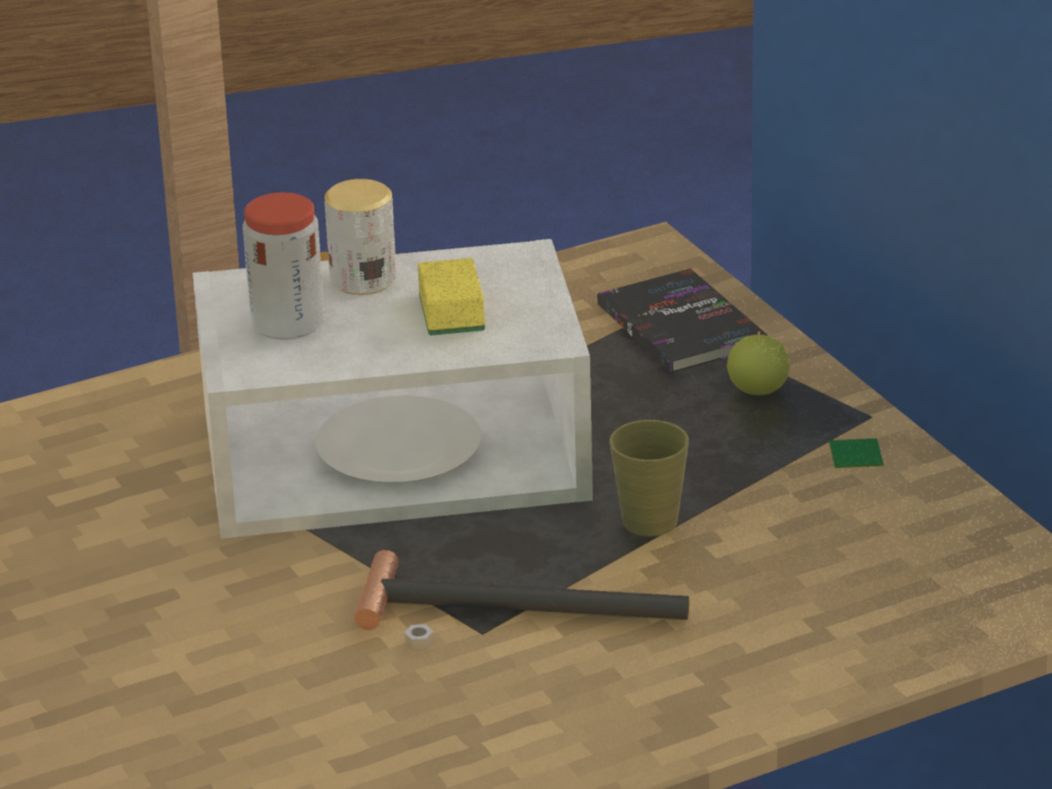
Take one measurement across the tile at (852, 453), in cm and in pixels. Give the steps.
Actual size: about 5.5 cm
Endpoints: (831, 454), (880, 452)
Size in pixels = sqrt((880 - 831)^2 + (454 - 452)^2) = 49 px
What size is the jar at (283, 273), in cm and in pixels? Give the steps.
Actual size: about 15.8 cm
Endpoints: (278, 193), (288, 339)
Size in pixels = sqrt((288 - 278)^2 + (339 - 193)^2) = 146 px
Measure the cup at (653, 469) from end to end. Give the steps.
Actual size: about 12.3 cm
Endpoints: (646, 420), (663, 533)
Size in pixels = sqrt((663 - 646)^2 + (533 - 420)^2) = 114 px
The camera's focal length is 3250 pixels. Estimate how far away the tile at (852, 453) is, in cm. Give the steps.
Distance from the camera = focal length * actual size / size in pixels = 3250 * 5.5 / 49 = 364.8 cm
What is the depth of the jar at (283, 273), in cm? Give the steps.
Distance from the camera = focal length * actual size / size in pixels = 3250 * 15.8 / 146 = 351.7 cm
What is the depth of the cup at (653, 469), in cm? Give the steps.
Distance from the camera = focal length * actual size / size in pixels = 3250 * 12.3 / 114 = 350.7 cm
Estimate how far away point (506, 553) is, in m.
3.476
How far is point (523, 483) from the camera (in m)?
3.562
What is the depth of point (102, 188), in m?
6.293
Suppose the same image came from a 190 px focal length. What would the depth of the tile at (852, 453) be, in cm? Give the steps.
Distance from the camera = focal length * actual size / size in pixels = 190 * 5.5 / 49 = 21.3 cm
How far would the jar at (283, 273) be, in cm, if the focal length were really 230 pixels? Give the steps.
Distance from the camera = focal length * actual size / size in pixels = 230 * 15.8 / 146 = 24.9 cm
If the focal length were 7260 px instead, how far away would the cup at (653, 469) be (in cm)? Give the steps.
Distance from the camera = focal length * actual size / size in pixels = 7260 * 12.3 / 114 = 783.3 cm
